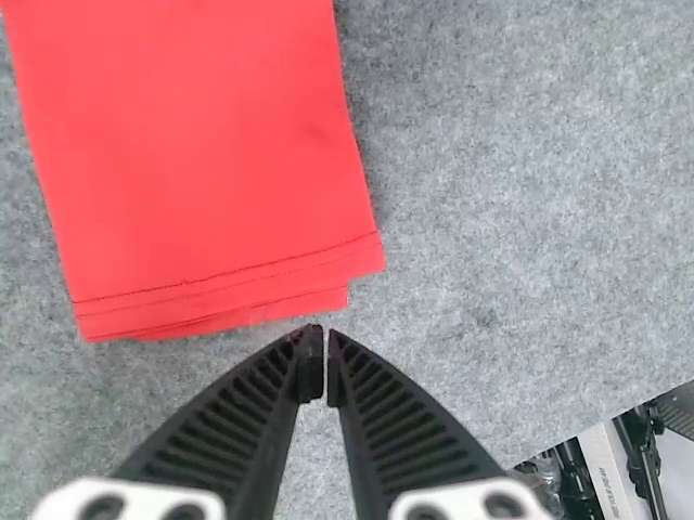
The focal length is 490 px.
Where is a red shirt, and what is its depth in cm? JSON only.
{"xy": [195, 152], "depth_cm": 23.1}
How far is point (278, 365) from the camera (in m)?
0.119
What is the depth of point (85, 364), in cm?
25.8
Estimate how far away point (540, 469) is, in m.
1.267
